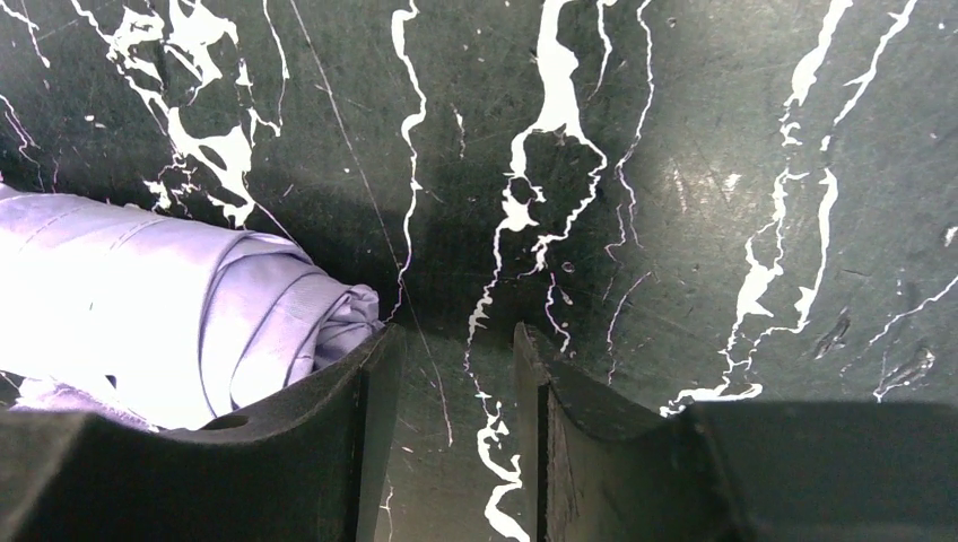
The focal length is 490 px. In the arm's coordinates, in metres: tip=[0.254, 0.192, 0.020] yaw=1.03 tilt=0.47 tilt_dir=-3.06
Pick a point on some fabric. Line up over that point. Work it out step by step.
Fabric: pixel (171, 315)
Going straight down, the gripper lands at: (461, 320)
Error right in the picture ≈ -0.070 m
Error up in the picture ≈ 0.014 m
Picture right, in the arm's axes = (cos(yaw), sin(yaw)) = (cos(1.03), sin(1.03)) = (0.515, 0.857)
Picture up, in the arm's axes = (-sin(yaw), cos(yaw)) = (-0.857, 0.515)
Move = error right · picture right + error up · picture up = -0.070 · (0.515, 0.857) + 0.014 · (-0.857, 0.515) = (-0.048, -0.053) m
Target = tip + move = (0.254, 0.192) + (-0.048, -0.053) = (0.206, 0.139) m
Distance to move = √((-0.048)² + (-0.053)²) = 0.072 m
Lined up to begin with (within 0.02 m)? 0.072 ≥ 0.02, so no
